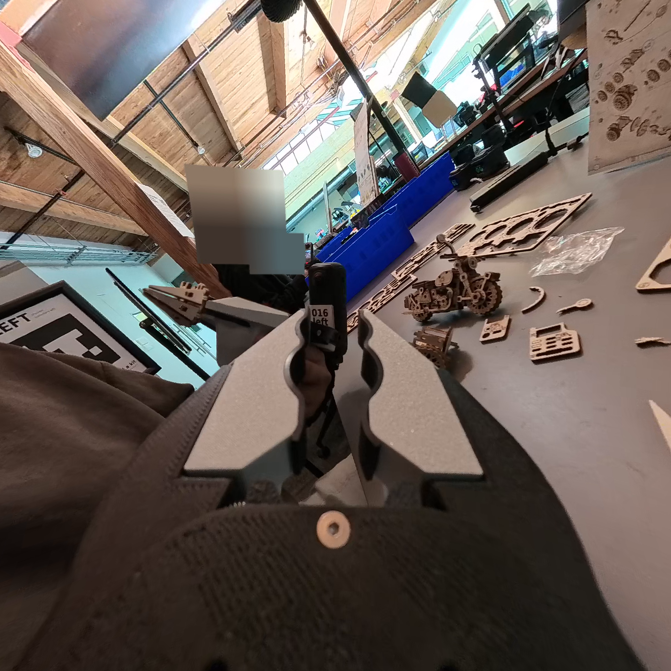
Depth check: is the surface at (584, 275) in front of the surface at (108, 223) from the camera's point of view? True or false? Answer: True
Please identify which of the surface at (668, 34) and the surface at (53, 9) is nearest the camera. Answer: surface at (668, 34)
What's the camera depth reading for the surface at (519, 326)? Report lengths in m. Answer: 0.238
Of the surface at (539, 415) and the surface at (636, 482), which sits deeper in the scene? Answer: surface at (539, 415)
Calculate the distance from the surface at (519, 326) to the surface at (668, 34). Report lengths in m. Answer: 0.297
